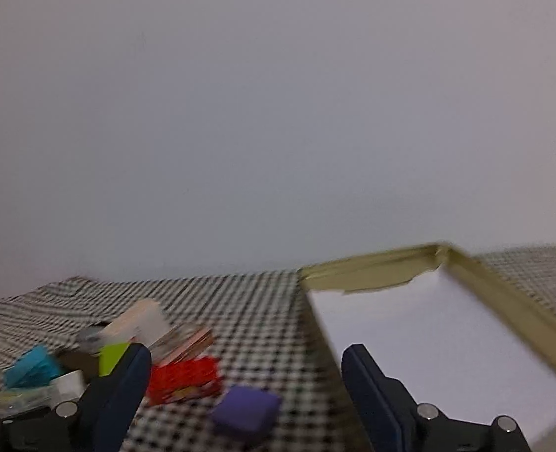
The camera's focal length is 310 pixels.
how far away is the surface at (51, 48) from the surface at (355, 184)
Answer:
around 685 millimeters
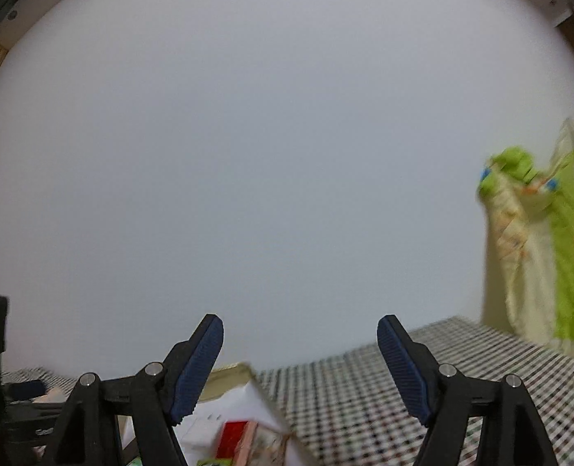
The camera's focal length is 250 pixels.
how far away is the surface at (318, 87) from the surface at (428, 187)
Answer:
around 266 millimeters
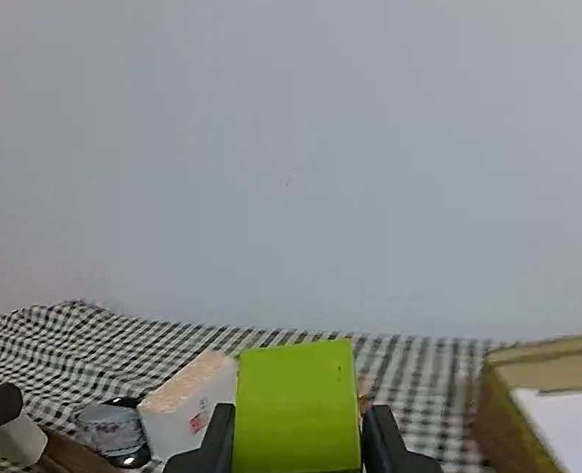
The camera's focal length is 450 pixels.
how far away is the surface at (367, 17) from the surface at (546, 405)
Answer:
around 332 millimeters
